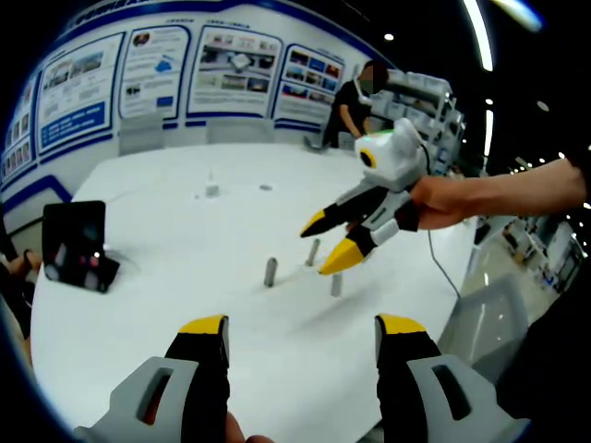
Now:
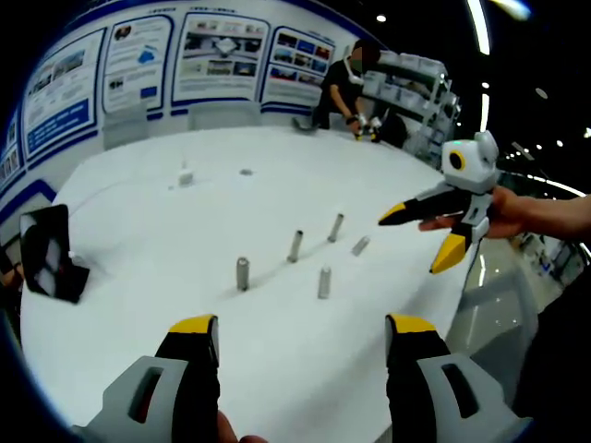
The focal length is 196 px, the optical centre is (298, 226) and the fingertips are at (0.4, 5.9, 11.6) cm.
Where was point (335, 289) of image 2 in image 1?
[346, 291]
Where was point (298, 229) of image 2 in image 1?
[316, 237]
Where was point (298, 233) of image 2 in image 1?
[316, 240]
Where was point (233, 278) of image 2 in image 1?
[262, 275]
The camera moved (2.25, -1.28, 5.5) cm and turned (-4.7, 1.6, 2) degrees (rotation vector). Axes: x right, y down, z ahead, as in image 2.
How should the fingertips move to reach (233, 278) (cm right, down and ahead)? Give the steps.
Same point in image 1: (262, 275)
Lens distortion: too large to triangulate
Depth by eye ≈ 25.9 cm
Right of the camera ≈ -9.2 cm
Down from the camera ≈ 7.3 cm
From the fingertips = (right, down, depth) − fingertips = (-9.2, 7.3, 25.9) − (0.4, 5.9, 11.6) = (-9.6, 1.4, 14.3) cm
Between the fingers? no
